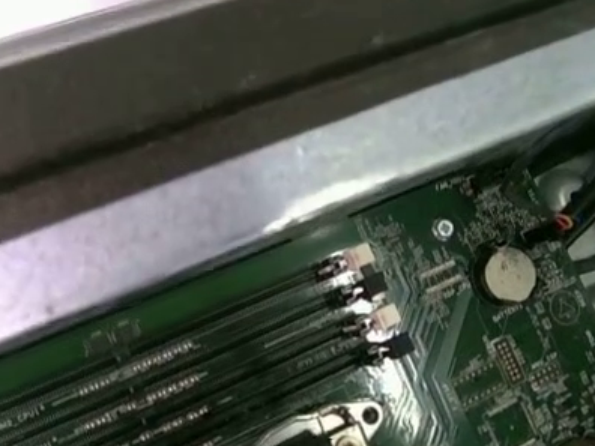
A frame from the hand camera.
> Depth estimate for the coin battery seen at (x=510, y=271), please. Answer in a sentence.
Its depth is about 8.5 inches.
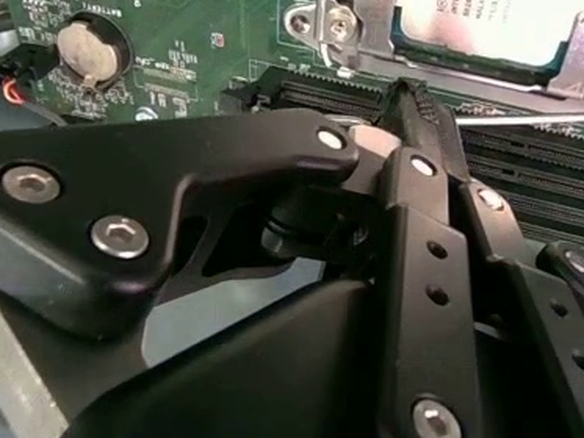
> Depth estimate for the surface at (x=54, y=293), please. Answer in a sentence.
Its depth is about 2.9 inches.
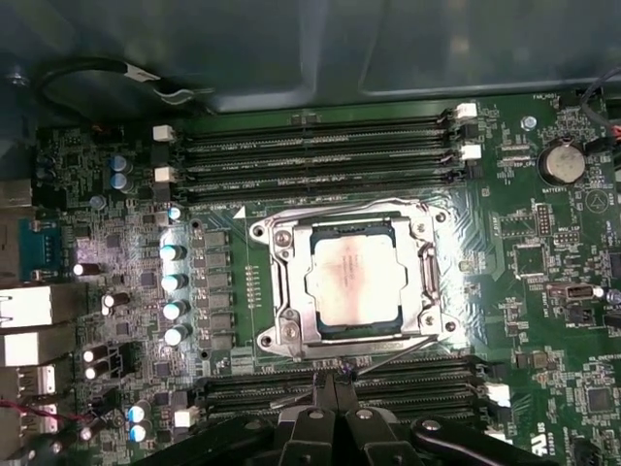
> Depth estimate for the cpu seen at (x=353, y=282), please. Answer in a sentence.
Its depth is about 7.5 inches.
